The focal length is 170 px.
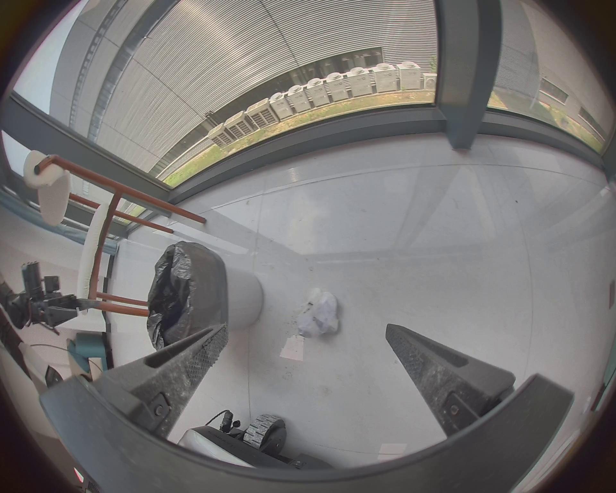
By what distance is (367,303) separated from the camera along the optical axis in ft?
1.140

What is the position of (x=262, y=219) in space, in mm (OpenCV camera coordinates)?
(-143, -90, 531)

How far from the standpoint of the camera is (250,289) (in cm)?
42.3

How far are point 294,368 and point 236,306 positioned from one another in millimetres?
215

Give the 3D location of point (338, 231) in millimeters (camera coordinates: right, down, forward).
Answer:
(81, -41, 417)

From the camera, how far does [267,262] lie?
48.4 cm

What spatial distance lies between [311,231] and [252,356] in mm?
397

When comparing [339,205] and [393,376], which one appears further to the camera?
[339,205]

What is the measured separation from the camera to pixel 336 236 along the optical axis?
0.417 metres

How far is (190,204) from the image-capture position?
76.2cm

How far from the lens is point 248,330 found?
44.9cm

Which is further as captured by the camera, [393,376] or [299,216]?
[299,216]

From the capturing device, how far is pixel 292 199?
0.502 meters

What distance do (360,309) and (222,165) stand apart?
0.753 m

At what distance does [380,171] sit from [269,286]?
1.444 ft

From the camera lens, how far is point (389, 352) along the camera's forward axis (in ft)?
0.982

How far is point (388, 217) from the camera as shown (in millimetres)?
373

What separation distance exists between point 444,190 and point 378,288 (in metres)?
0.295

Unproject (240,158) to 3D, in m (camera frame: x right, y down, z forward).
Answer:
(-0.267, -0.359, 0.598)

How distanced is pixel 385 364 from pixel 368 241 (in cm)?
28.0
